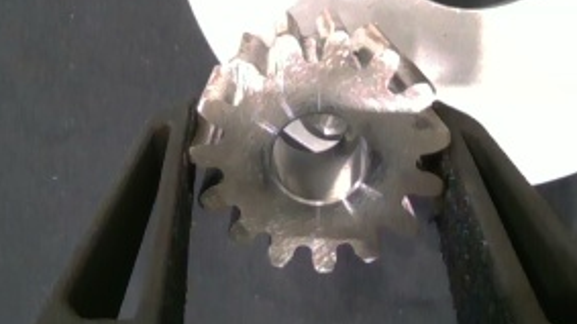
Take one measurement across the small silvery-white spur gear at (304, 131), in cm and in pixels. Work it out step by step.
Real size ≈ 4.1 cm
Endpoints: (232, 59), (406, 234)
Size in the image = √((406 - 232)² + (234 - 59)²) = 247 px
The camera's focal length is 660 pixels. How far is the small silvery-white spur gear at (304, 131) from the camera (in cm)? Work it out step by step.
Distance = focal length × real size / size in the image = 660 × 4.1 / 247 = 11.0 cm
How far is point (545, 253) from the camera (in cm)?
8.8
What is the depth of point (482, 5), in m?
0.156
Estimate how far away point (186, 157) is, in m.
0.106
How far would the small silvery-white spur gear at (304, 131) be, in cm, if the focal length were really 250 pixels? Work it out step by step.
Distance = focal length × real size / size in the image = 250 × 4.1 / 247 = 4.1 cm
